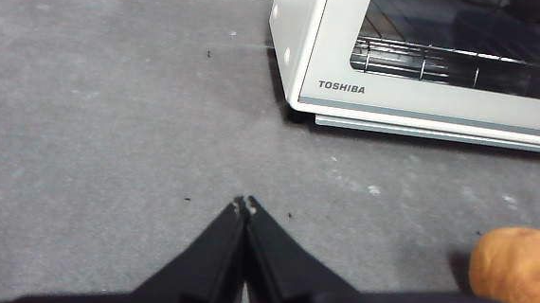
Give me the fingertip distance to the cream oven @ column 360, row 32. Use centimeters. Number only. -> 26.0
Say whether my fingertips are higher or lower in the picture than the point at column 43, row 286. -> higher
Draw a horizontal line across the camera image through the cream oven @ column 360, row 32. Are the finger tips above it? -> no
